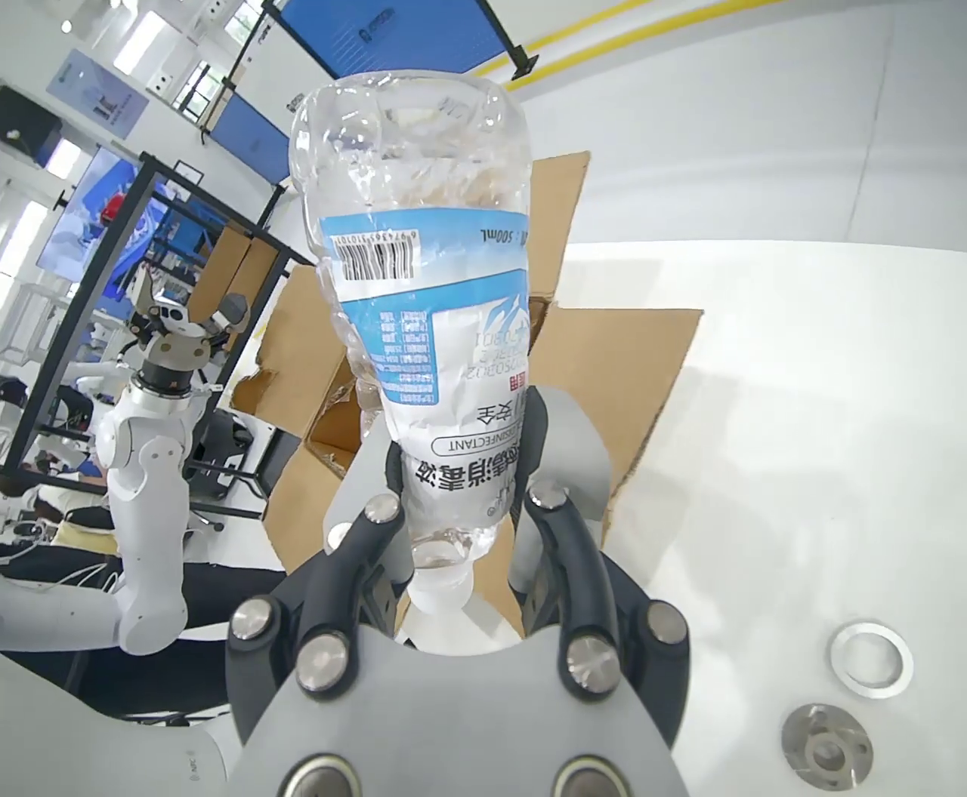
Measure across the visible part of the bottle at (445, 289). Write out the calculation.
True size ≈ 11.9 cm
Opposite edges: (388, 70), (504, 517)
Size in pixels = √((504 - 388)² + (517 - 70)²) = 462 px
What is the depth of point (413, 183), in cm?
7.4
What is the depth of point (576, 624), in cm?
6.3
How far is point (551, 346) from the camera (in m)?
0.294
